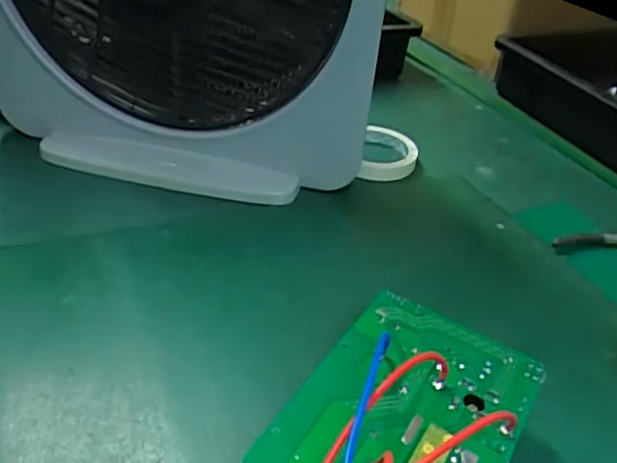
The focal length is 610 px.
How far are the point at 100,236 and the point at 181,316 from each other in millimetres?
118

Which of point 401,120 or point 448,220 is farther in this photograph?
point 401,120

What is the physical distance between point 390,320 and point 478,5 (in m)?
0.70

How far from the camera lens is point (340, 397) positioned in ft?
1.08

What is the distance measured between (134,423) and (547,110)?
684mm

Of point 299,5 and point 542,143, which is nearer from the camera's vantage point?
point 299,5

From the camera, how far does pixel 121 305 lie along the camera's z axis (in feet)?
1.47

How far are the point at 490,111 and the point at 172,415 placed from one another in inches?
24.44

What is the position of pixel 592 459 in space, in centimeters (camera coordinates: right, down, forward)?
(17.6, 14.1, 37.4)

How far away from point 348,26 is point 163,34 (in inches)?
5.79

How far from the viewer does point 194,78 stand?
54.7 cm

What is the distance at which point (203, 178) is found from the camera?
57.0cm

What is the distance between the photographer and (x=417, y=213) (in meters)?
0.58

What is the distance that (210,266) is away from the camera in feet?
1.59

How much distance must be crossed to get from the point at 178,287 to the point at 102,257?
68mm

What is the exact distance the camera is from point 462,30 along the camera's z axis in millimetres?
962

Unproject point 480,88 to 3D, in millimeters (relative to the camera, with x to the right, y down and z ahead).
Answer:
(263, -219, 929)

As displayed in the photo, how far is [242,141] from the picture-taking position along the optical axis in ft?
1.87

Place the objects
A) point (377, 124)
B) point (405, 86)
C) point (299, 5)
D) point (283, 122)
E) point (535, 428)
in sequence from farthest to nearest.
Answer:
1. point (405, 86)
2. point (377, 124)
3. point (283, 122)
4. point (299, 5)
5. point (535, 428)

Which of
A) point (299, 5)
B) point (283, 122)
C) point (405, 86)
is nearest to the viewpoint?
point (299, 5)

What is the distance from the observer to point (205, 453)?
1.179 feet

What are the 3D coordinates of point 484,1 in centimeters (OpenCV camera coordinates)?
(26.0, -34.0, 89.5)

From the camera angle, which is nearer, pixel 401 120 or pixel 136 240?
pixel 136 240
